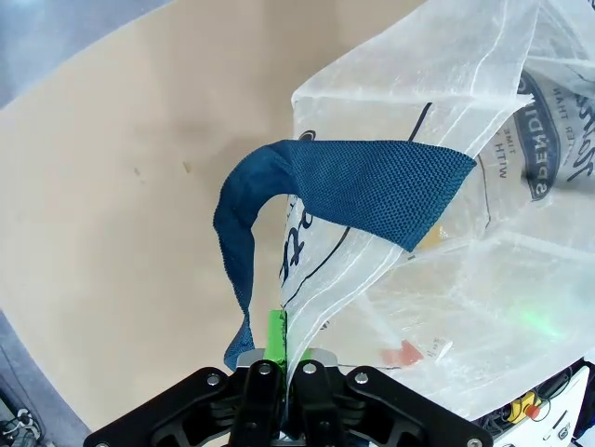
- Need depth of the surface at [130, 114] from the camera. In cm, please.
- 32.4 centimetres
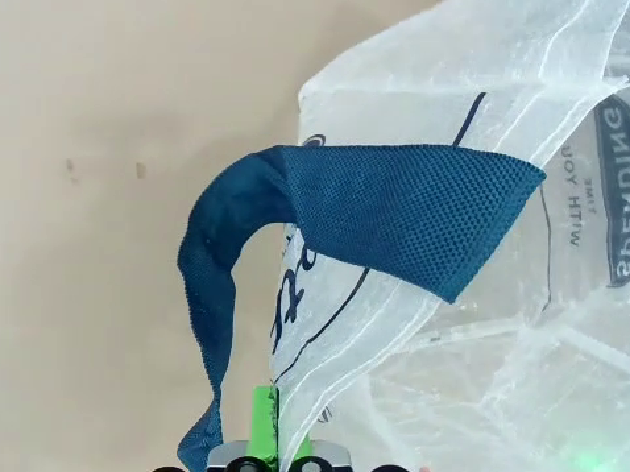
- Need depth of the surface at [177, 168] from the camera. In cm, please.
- 36.1 centimetres
